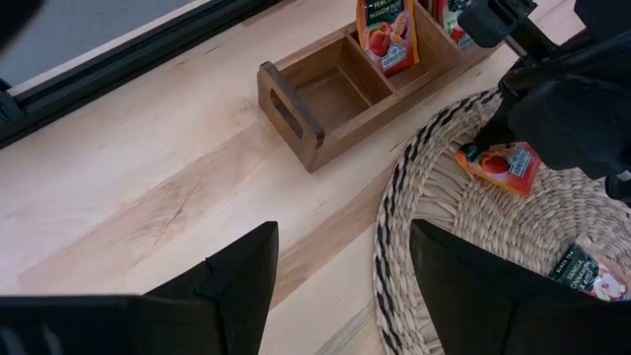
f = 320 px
Between point [232, 339] and point [518, 151], the one that lies farther from the camera is point [518, 151].
From where the picture was taken, the wooden tray at [344, 99] is about 287 millimetres away.
From the lens, point [280, 296] is about 238 millimetres away.
In the comparison between point [570, 22] and point [437, 147], the closer to the camera is point [437, 147].
In this image, the depth of point [317, 64] is roughly 269 millimetres.
In camera coordinates, point [251, 118] has a depth of 277 millimetres.
The real-world distance between the wooden tray at [344, 99] and point [232, 339] is approximately 248 millimetres.
